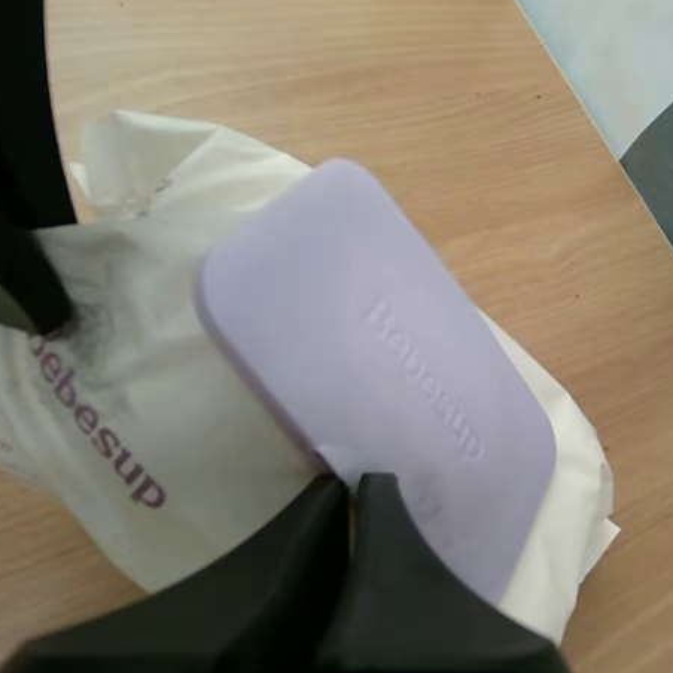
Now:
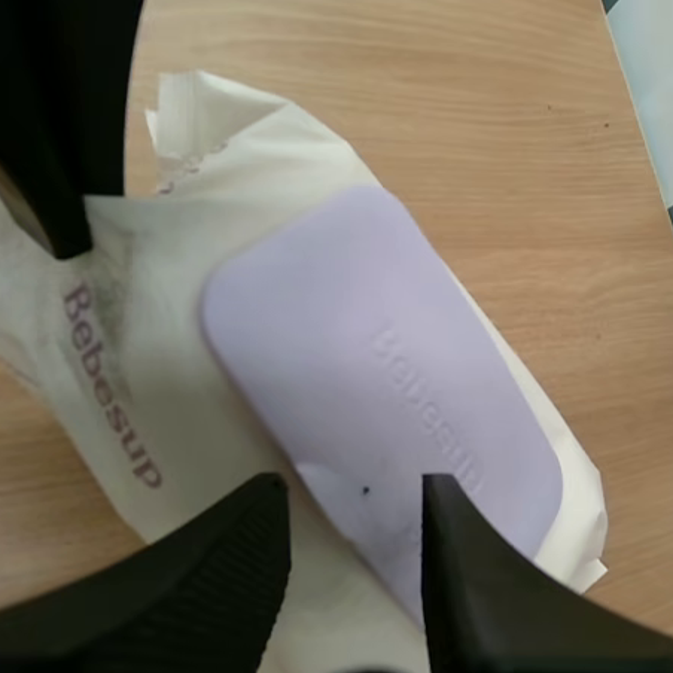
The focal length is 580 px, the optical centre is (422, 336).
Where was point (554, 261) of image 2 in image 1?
[516, 235]
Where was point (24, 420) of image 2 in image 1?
[33, 497]
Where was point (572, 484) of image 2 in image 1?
[555, 430]
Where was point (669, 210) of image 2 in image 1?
[620, 161]
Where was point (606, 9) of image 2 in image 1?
out of view
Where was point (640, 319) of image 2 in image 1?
[616, 270]
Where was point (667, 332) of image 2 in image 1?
[647, 277]
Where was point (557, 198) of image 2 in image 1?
[505, 176]
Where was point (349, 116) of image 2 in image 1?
[284, 148]
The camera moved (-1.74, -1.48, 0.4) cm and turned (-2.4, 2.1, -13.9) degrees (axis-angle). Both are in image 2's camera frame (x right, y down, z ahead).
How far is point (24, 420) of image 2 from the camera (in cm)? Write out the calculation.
Match in image 1: (33, 497)
Lens distortion: small
Without the rotation = (33, 497) rotated by (2.4, -2.1, 13.9) degrees = (-21, 373)
Parallax in y = 373 - 420 = -47 px
Pixels from centre = 373 - 336 = 37 px
Depth = (focal length * move down - pixels from centre * move ahead) / parallax = (580 * (-1.48) - 37 * 0.4) / (-47) = (-858.4 - 14.8) / (-47) = -873.2 / (-47) = 18.6 cm
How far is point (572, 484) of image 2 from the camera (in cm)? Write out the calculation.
Match in image 1: (555, 430)
Lens distortion: small
Without the rotation = (555, 430) rotated by (2.4, -2.1, 13.9) degrees = (509, 431)
Parallax in x = 509 - 572 = -63 px
Pixels from centre = 509 - 422 = 87 px
Depth = (focal length * move right - pixels from centre * move ahead) / parallax = (580 * (-1.74) - 87 * 0.4) / (-63) = (-1009.2 - 34.8) / (-63) = -1044 / (-63) = 16.6 cm
